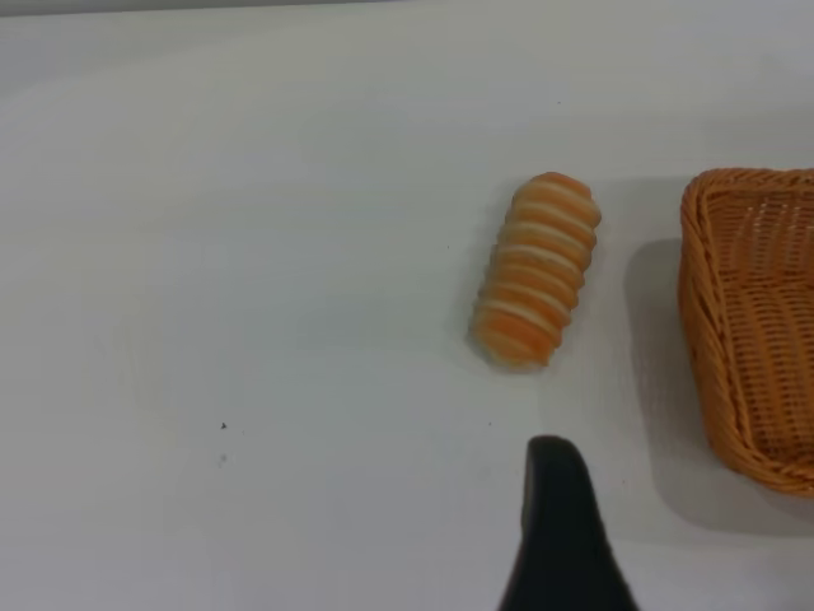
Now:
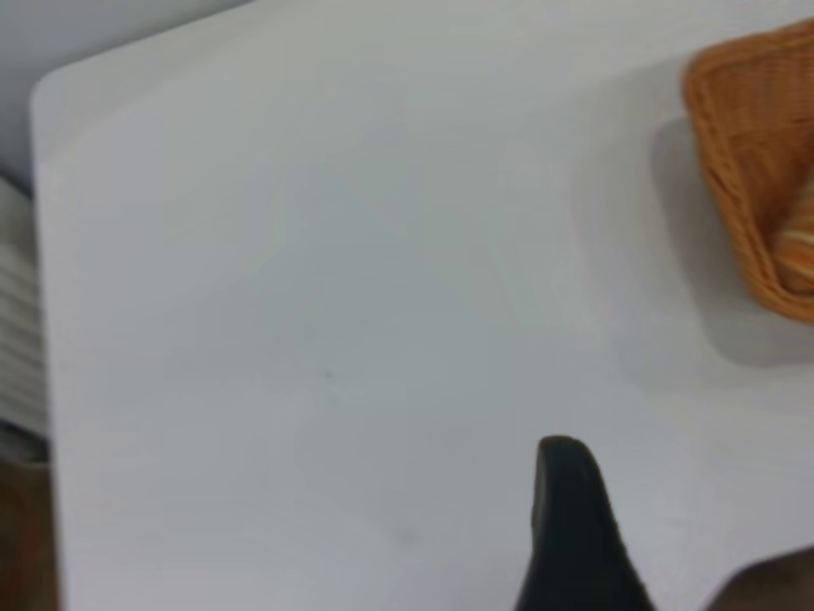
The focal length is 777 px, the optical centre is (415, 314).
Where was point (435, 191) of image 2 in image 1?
[392, 252]
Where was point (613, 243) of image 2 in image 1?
[572, 354]
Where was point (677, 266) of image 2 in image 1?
[635, 395]
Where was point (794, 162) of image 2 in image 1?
[776, 313]
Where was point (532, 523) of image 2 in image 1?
on the gripper
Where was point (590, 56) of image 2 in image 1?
[585, 154]
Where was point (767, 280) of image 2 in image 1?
[742, 433]
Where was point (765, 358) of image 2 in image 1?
[712, 518]
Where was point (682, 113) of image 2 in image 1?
[668, 235]
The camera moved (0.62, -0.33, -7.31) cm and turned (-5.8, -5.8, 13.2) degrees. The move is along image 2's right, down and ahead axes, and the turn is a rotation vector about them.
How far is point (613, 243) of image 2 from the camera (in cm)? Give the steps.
Same point in image 1: (572, 354)
Lens distortion: small
Corrected for the turn = (572, 354) rotated by (5.8, 5.8, -13.2) degrees = (652, 229)
Parallax in x = 652 - 613 = 39 px
Pixels from centre = 652 - 415 = 237 px
Depth = (focal length × move right - pixels from centre × move ahead) / parallax = (777 × 0.62 - 237 × (-7.31)) / 39 = (481.74 - (-1732.47)) / 39 = 2214.21 / 39 = 56.8 cm
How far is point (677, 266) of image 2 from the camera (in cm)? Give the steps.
Same point in image 1: (635, 395)
Lens distortion: small
Corrected for the turn = (635, 395) rotated by (5.8, 5.8, -13.2) degrees = (726, 255)
Parallax in x = 726 - 677 = 49 px
Pixels from centre = 726 - 415 = 311 px
Depth = (focal length × move right - pixels from centre × move ahead) / parallax = (777 × 0.62 - 311 × (-7.31)) / 49 = (481.74 - (-2273.41)) / 49 = 2755.15 / 49 = 56.2 cm
